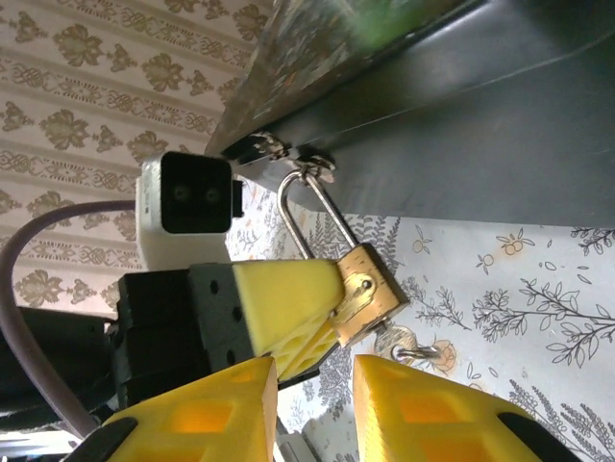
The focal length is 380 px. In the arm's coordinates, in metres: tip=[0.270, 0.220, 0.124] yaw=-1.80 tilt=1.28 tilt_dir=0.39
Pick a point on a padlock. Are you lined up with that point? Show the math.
Padlock: at (375, 297)
Going straight down, the gripper lands at: (583, 381)
Error right in the picture ≈ -0.011 m
Error up in the picture ≈ 0.026 m
Picture right, in the arm's axes = (cos(yaw), sin(yaw)) = (cos(-1.80), sin(-1.80)) = (-0.227, -0.974)
Picture up, in the arm's axes = (-sin(yaw), cos(yaw)) = (0.974, -0.227)
Move = error right × picture right + error up × picture up = -0.011 × (-0.227, -0.974) + 0.026 × (0.974, -0.227) = (0.028, 0.005) m
New position = tip + move = (0.270, 0.220) + (0.028, 0.005) = (0.298, 0.225) m
Distance to move = √(0.028² + 0.005²) = 0.028 m
Lined up (within 0.02 m)? 0.028 ≥ 0.02, so no
